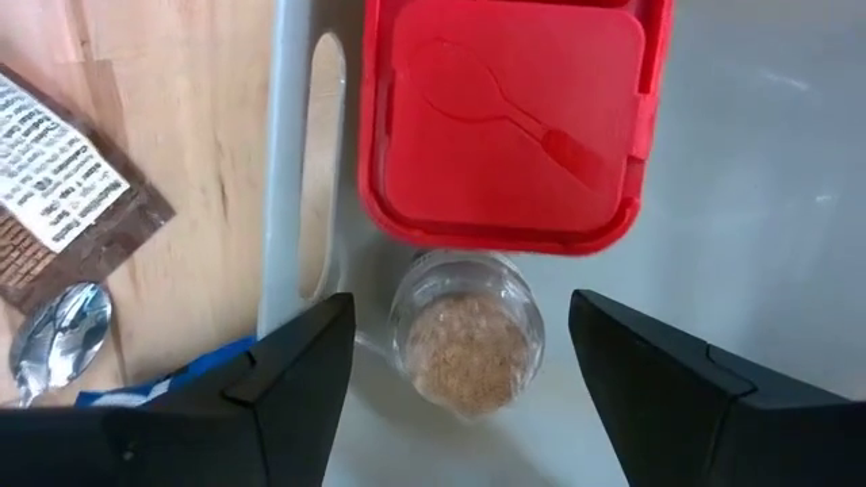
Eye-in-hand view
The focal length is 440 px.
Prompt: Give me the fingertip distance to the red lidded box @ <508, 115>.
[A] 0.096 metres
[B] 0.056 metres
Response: [B] 0.056 metres

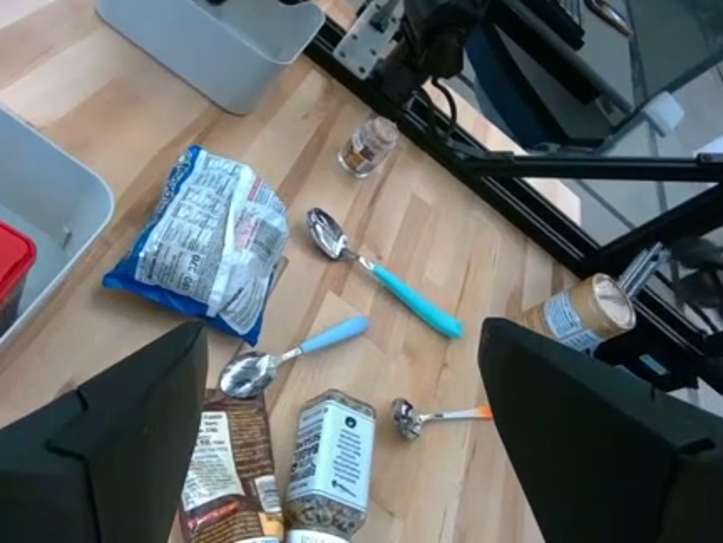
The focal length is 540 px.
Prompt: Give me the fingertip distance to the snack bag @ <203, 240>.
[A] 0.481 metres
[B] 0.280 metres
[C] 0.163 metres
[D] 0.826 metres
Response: [B] 0.280 metres

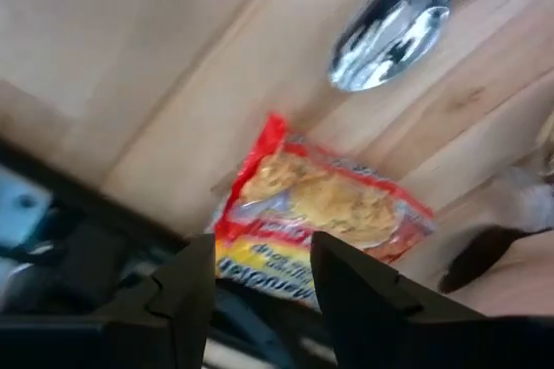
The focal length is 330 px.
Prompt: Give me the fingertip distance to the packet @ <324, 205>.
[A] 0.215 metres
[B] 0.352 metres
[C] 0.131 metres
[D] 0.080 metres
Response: [D] 0.080 metres

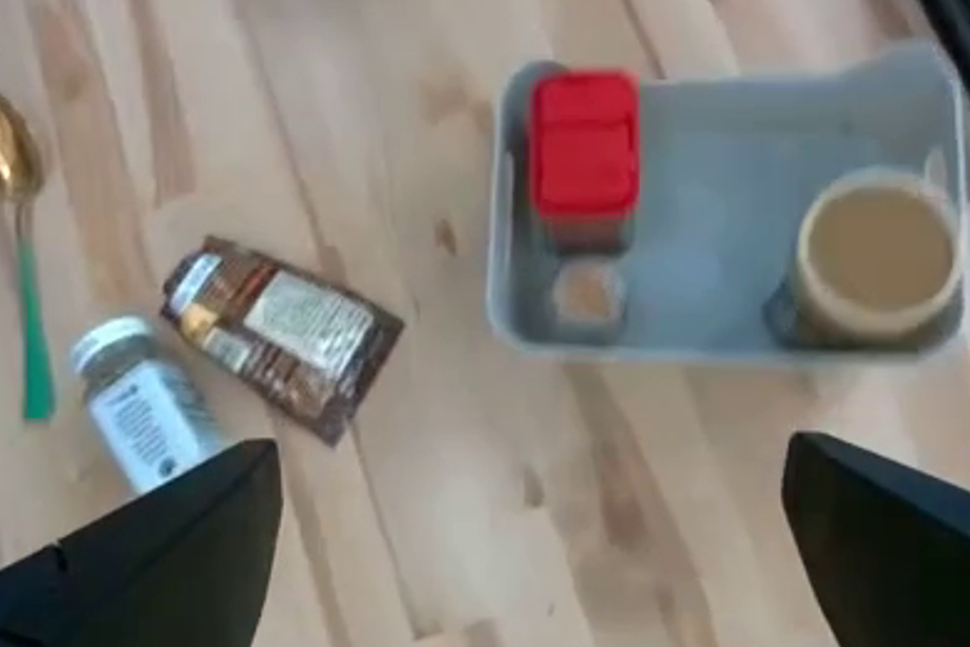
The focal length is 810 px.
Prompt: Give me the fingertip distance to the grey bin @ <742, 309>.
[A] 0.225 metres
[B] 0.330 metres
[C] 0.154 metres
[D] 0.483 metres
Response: [B] 0.330 metres

